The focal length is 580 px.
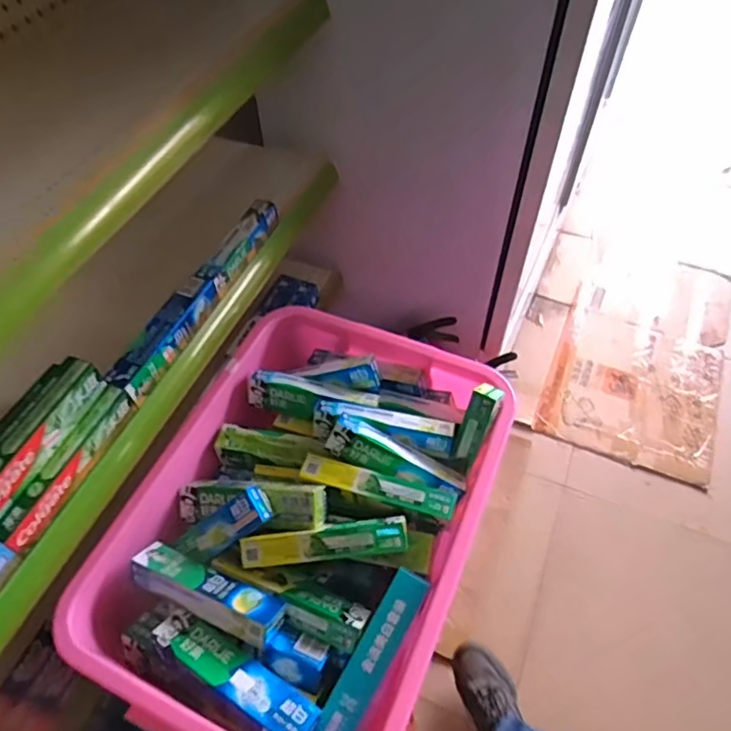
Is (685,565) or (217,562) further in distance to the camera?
(685,565)

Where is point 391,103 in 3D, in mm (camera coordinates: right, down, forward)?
(59, -587, 1305)

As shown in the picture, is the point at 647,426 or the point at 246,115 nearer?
the point at 246,115

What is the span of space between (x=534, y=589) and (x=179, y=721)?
1.045m

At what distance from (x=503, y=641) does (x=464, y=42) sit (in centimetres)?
128.3

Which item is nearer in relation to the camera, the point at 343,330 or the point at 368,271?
the point at 343,330

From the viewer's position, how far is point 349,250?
1511mm

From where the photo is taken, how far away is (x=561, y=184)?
1537mm

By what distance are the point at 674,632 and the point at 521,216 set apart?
1.064 m

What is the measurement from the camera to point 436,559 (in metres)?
0.688

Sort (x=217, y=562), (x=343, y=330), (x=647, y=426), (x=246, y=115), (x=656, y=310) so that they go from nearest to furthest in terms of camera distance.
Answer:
1. (x=217, y=562)
2. (x=343, y=330)
3. (x=246, y=115)
4. (x=647, y=426)
5. (x=656, y=310)

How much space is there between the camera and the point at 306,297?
46.92 inches

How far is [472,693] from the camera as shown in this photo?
3.841ft

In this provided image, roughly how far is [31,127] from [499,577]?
1.308 m

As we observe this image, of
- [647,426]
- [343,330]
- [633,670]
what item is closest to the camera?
[343,330]

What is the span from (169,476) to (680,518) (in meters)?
1.267

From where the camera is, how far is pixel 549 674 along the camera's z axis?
1.320m

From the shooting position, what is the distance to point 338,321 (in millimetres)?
886

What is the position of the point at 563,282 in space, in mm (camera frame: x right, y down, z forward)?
(683, -287, 2015)

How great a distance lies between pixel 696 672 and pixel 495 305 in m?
0.974

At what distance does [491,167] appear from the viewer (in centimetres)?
120.8

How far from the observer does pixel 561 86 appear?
2.816 feet

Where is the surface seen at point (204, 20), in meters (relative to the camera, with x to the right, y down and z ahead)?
(-0.255, -0.548, 0.924)
